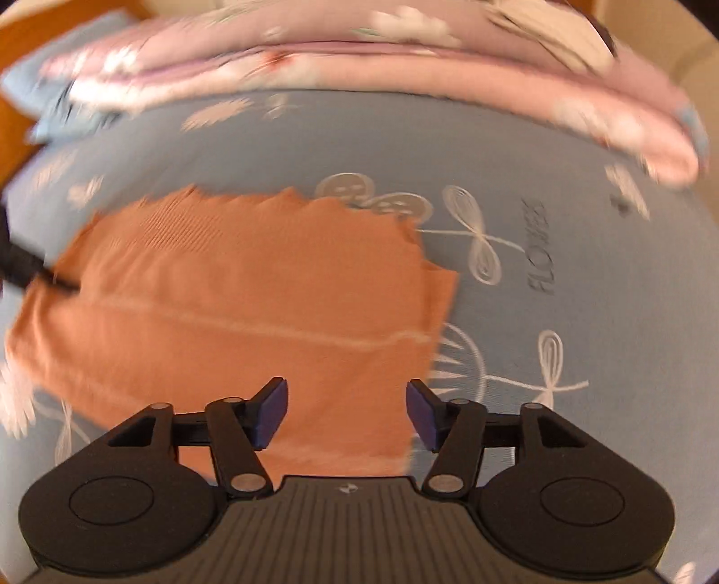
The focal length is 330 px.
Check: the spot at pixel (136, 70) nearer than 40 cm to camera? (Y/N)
N.
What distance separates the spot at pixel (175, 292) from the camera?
27.6 cm.
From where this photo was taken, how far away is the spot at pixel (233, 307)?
26.5 cm.
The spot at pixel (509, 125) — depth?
47.0 cm.
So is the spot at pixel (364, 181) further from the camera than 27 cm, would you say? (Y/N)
Y.
